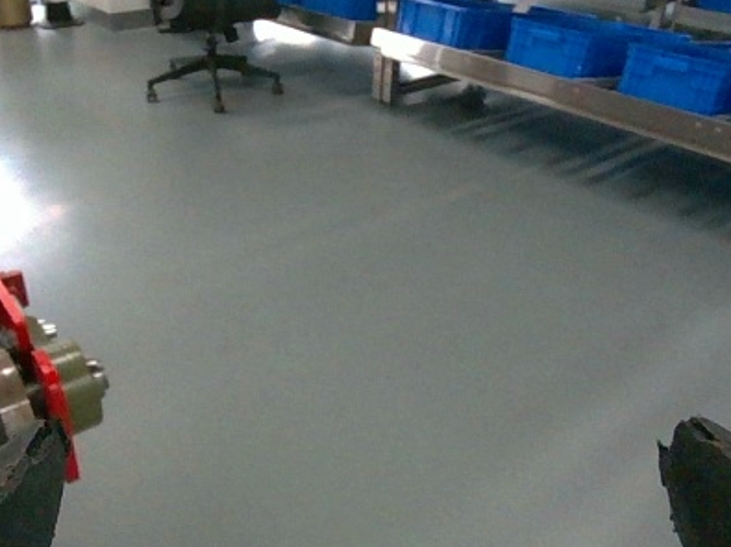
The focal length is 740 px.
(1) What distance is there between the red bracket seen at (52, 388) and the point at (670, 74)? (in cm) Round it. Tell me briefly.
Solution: About 244 centimetres apart.
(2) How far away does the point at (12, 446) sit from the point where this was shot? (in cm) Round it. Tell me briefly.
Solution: It's 9 centimetres away.
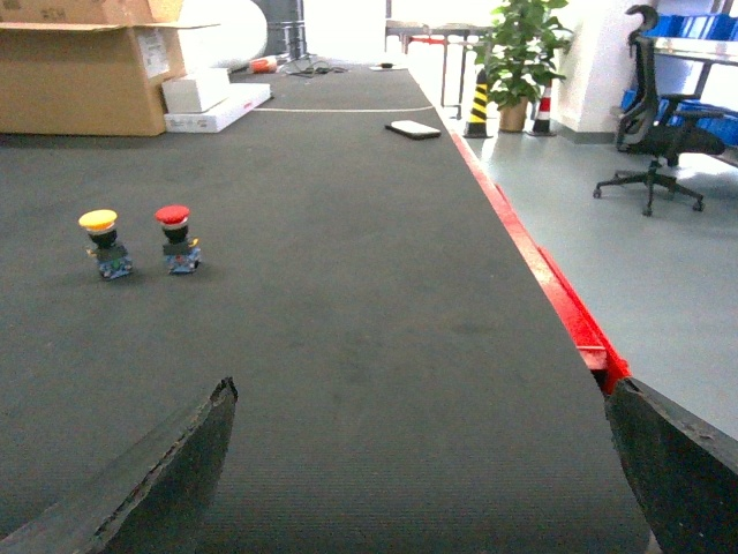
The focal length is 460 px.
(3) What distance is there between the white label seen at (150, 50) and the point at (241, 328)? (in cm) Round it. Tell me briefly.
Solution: About 101 centimetres apart.
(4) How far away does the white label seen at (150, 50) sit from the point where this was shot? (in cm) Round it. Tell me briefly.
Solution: It's 115 centimetres away.
